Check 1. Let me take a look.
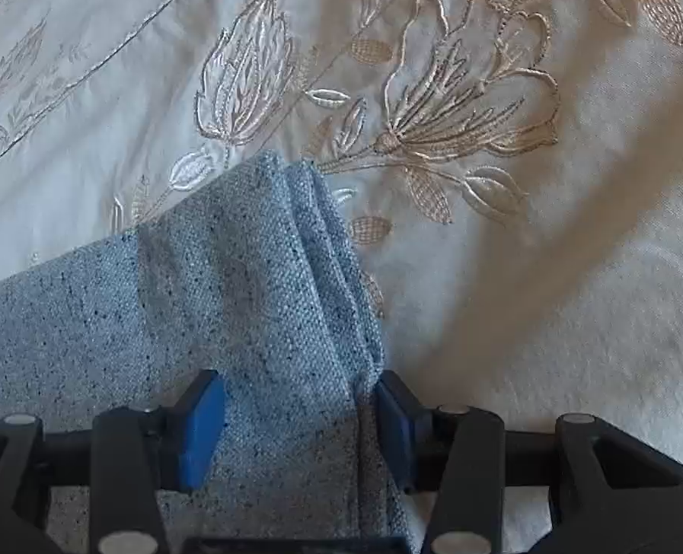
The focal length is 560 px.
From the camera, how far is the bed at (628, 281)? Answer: About 97 millimeters.
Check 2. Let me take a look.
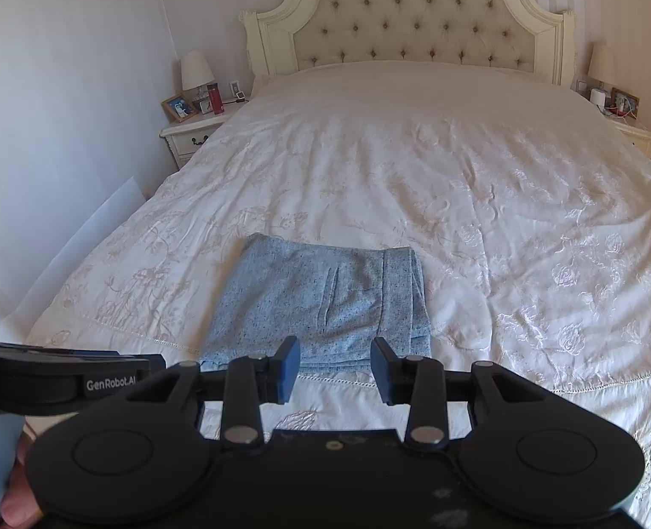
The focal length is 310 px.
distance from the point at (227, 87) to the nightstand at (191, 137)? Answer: About 448 millimeters.
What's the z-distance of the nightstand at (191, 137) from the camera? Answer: About 1725 millimeters.
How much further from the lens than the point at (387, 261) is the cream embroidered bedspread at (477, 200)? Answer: About 135 millimeters.
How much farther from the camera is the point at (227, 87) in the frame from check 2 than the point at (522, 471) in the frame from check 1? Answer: 1746 millimeters.
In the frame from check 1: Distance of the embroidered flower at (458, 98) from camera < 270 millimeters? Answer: Yep.
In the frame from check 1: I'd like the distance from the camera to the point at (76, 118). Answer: About 213 millimeters.
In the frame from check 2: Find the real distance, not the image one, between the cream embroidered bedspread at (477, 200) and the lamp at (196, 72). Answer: About 1848 millimeters.
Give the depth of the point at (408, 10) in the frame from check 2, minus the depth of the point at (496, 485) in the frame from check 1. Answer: 1186 millimeters.
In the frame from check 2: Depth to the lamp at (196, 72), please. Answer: About 1620 millimeters.
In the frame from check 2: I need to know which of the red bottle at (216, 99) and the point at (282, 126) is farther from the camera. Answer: The red bottle at (216, 99).
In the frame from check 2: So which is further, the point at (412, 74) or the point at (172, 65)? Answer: The point at (172, 65).
